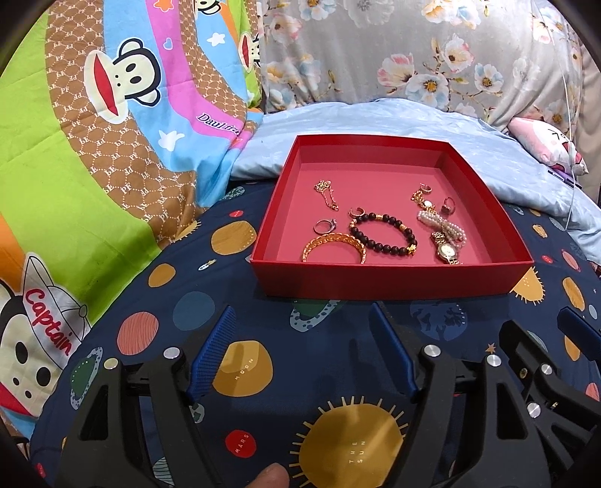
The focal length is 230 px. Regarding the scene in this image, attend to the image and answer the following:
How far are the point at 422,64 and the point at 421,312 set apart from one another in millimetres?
1103

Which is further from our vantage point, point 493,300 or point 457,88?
point 457,88

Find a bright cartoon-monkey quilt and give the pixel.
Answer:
[94, 131]

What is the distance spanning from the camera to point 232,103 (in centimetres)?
53.1

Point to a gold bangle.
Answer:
(332, 248)

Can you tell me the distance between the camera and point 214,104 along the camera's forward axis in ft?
1.59

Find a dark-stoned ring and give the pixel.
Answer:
[448, 205]

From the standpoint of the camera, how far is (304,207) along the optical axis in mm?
271

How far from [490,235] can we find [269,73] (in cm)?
113.7

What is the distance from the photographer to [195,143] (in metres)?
0.38

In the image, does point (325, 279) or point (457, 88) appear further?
point (457, 88)

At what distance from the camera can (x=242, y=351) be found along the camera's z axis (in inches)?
5.88

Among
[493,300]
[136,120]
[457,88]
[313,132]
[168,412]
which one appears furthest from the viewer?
[457,88]

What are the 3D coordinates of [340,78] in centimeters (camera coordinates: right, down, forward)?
(18.4, -77.2, 86.2)

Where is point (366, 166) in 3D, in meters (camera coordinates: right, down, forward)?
(0.099, -0.117, 0.326)

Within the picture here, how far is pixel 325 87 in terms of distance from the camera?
2.996 ft

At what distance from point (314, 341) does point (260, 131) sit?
1.952 feet

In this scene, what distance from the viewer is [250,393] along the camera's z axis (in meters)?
0.12

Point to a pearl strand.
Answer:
[443, 223]

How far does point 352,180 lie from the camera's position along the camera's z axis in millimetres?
303

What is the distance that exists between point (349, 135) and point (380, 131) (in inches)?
11.49
